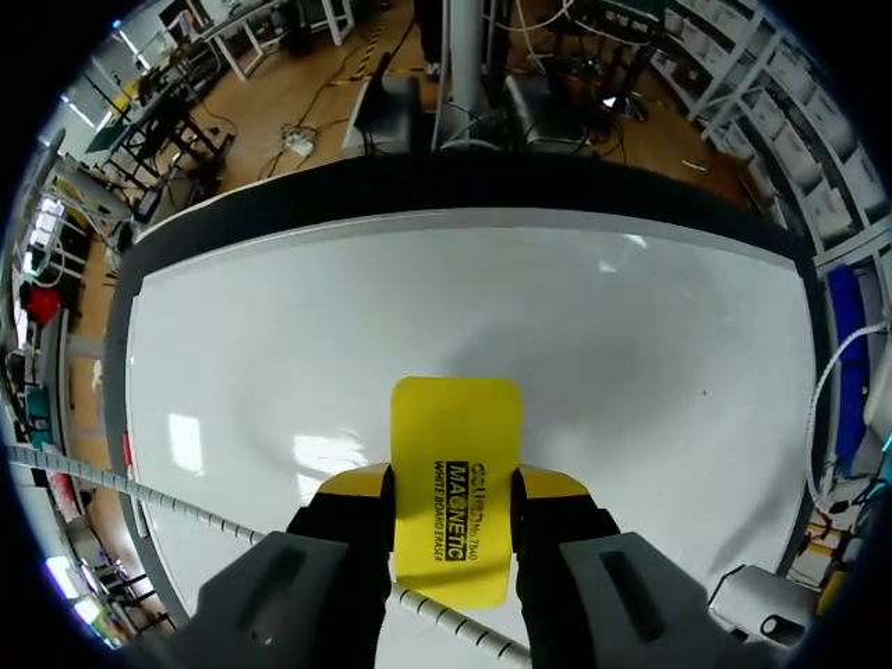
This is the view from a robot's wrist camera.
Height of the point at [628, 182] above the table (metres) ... 0.000
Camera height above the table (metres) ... 0.170
